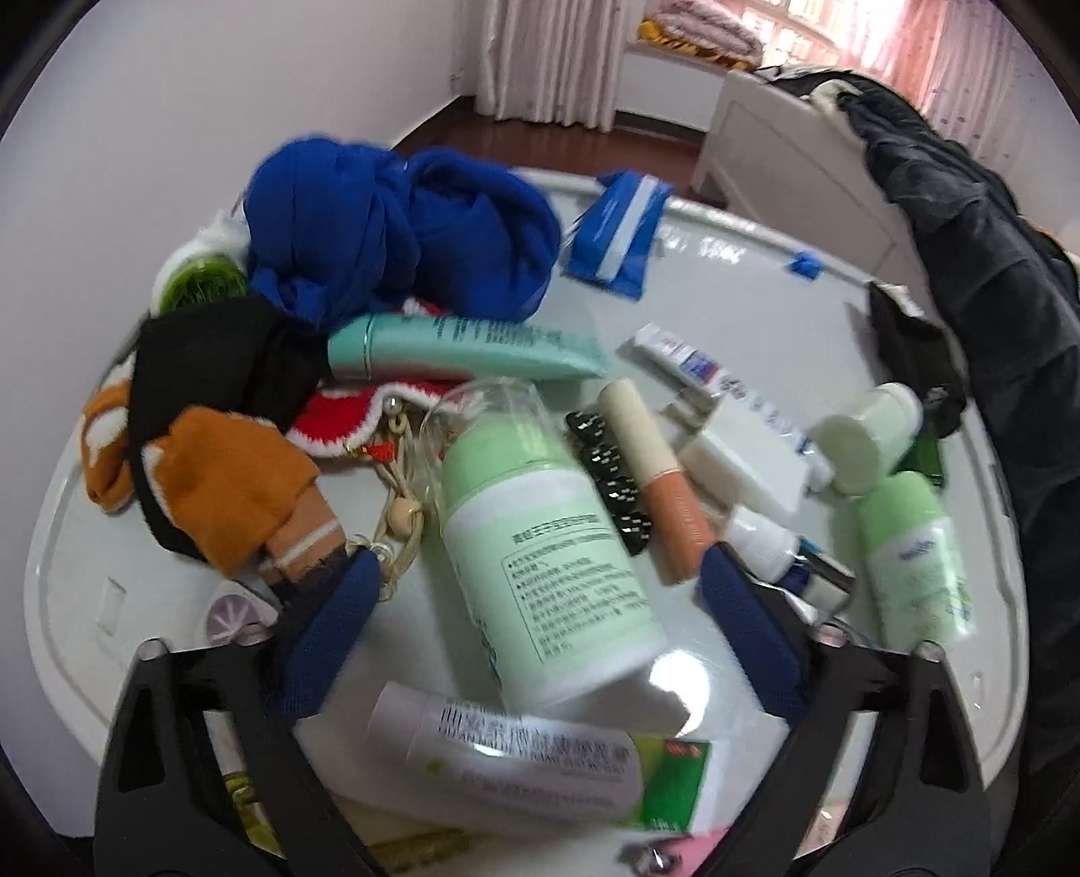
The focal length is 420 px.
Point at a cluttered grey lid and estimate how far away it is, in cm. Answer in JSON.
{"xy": [757, 264], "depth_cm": 25.9}
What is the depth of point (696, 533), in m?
0.14
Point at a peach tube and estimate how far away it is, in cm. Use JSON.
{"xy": [655, 473], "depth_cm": 14.7}
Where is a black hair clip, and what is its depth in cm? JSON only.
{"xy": [611, 479], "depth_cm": 15.2}
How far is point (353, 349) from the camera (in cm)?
15.2
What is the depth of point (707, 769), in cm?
10.1
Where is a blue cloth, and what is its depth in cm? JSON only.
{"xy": [399, 223], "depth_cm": 14.1}
